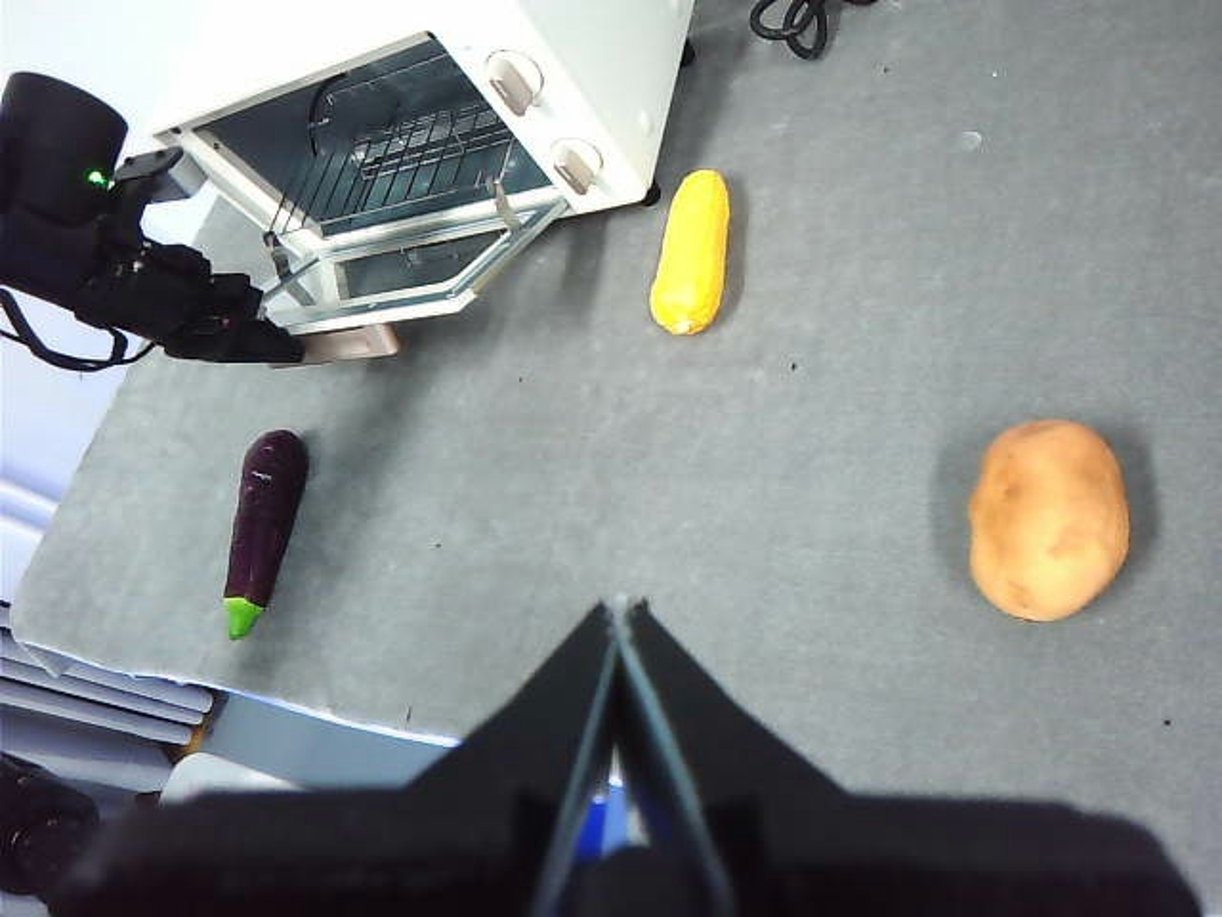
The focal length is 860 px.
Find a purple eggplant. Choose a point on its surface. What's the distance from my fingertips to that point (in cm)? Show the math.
Where the fingertips would meet: at (625, 621), depth ≈ 13.4 cm
Purple eggplant: at (264, 512), depth ≈ 67.0 cm
Forward = object depth - fingertip depth = 67.0 - 13.4 = 53.6 cm
Right of the fingertips ≈ -28.1 cm
Down from the fingertips ≈ 1.9 cm
Distance = √(forward² + right² + down²) = √(53.6² + (-28.1)² + 1.9²) = 60.5 cm
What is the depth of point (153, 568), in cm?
75.9
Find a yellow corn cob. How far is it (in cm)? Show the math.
Location: (688, 251)
Edge pixels: (662, 244), (727, 259)
Apparent span = √((727 - 662)² + (259 - 244)²) = 67 px
True span ≈ 4.5 cm
Distance from the camera = focal length × true span / apparent span = 860 × 4.5 / 67 = 57.8 cm
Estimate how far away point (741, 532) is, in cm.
49.9
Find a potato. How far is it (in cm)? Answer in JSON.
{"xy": [1049, 518], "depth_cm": 36.4}
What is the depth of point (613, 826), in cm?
45.6
